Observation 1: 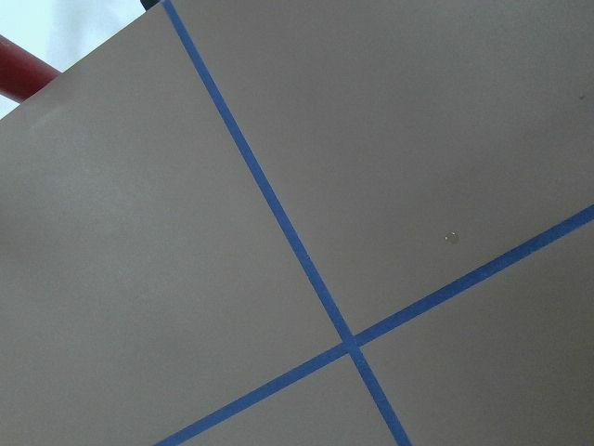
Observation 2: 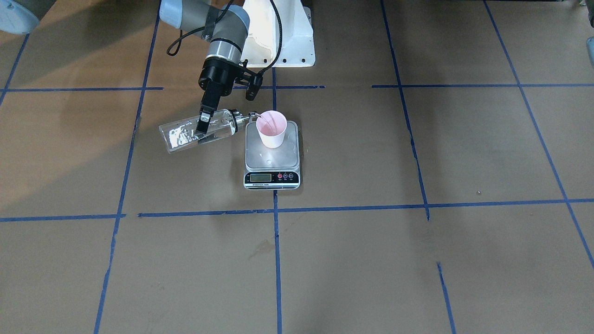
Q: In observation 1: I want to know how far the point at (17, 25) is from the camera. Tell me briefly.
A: The camera depth at the point at (17, 25) is 0.652 m.
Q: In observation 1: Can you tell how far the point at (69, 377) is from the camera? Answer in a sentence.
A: The z-distance from the camera to the point at (69, 377) is 0.420 m.
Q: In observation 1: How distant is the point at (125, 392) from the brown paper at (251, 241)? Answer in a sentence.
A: The estimated distance from the point at (125, 392) to the brown paper at (251, 241) is 0.184 m.
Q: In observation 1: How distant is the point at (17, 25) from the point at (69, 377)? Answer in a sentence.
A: Between the point at (69, 377) and the point at (17, 25), the distance is 0.548 m.
